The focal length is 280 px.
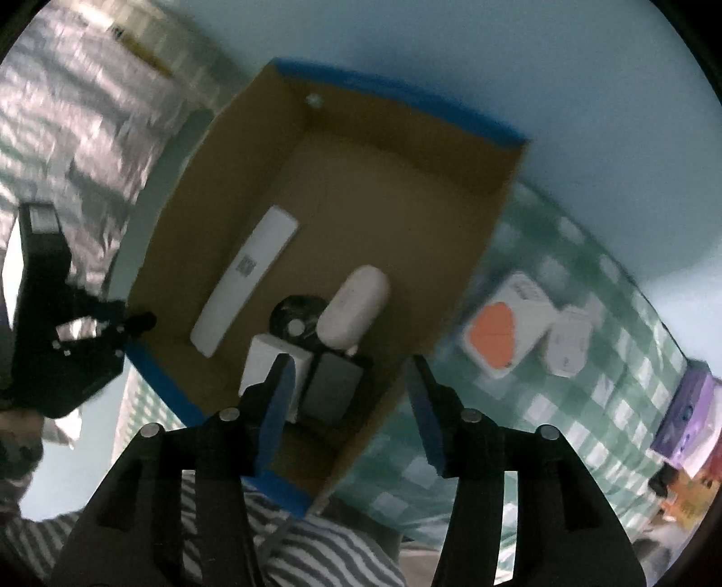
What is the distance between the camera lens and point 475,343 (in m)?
0.21

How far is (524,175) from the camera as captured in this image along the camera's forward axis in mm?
230

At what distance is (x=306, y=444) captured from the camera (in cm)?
23.7

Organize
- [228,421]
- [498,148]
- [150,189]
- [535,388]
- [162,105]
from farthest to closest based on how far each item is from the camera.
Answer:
[150,189] → [162,105] → [535,388] → [498,148] → [228,421]

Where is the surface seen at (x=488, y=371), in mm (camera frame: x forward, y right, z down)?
(210, 116, 67)

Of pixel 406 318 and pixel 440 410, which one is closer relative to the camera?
pixel 440 410

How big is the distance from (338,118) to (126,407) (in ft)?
3.72

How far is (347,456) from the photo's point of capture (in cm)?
18.6

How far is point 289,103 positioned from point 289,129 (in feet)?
0.10

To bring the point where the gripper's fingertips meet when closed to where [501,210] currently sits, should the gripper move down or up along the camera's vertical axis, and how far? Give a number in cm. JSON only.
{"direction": "up", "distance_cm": 8.3}

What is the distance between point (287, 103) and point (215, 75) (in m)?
0.24

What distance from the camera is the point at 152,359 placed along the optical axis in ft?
0.68

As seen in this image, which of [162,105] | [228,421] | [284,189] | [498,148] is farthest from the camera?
[162,105]

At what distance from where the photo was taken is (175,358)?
237mm

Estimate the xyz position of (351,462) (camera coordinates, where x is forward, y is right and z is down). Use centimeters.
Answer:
(15.2, 0.0, 10.6)

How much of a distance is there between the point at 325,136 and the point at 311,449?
32.8 cm

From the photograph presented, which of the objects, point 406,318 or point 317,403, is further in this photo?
point 406,318

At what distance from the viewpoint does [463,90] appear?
181 millimetres

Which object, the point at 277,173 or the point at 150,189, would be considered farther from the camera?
the point at 150,189

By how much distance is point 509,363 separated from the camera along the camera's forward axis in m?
0.21

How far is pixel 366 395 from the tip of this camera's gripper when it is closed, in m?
0.14

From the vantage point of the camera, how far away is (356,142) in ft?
0.89

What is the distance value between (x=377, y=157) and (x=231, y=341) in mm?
251

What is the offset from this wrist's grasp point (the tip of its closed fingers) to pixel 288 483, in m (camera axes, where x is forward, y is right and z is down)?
(0.043, -0.049, 0.108)

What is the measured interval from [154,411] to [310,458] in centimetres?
81.4

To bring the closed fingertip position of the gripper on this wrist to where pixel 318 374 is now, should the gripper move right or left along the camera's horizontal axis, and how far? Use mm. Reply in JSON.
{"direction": "left", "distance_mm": 28}

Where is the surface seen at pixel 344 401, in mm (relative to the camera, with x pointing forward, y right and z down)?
(220, -6, 90)
